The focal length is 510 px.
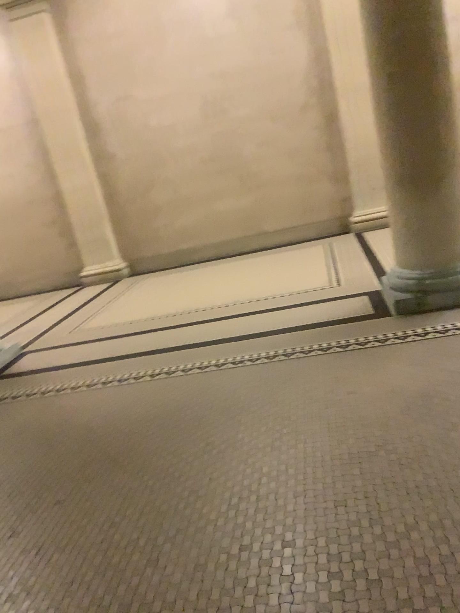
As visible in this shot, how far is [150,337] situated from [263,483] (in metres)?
2.62

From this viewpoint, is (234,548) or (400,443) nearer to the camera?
(234,548)

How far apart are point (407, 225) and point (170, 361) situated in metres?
2.05

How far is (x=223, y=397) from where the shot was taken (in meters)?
3.12

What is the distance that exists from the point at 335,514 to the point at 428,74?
2945 millimetres

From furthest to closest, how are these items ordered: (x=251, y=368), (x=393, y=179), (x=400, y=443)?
(x=393, y=179)
(x=251, y=368)
(x=400, y=443)

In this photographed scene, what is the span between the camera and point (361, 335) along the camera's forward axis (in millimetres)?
3564

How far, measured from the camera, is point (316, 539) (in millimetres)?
1807

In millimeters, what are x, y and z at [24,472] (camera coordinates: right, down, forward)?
(-1118, 939, 2785)

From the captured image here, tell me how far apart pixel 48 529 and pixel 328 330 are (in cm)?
235

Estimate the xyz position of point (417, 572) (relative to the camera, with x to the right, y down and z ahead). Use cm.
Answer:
(58, 85, 159)

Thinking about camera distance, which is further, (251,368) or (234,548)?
(251,368)

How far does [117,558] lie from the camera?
6.38ft

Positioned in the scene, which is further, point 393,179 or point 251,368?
point 393,179

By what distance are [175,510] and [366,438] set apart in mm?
916

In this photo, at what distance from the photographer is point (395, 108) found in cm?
353

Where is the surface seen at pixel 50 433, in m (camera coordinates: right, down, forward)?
(-1.12, 0.84, 3.19)

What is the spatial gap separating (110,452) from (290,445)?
996 millimetres

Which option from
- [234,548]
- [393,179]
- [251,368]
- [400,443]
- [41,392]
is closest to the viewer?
[234,548]

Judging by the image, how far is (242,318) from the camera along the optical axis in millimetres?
4578

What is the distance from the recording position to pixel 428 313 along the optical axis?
3.62 metres

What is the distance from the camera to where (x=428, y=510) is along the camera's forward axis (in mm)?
1818

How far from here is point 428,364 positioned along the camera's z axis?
2.91 meters
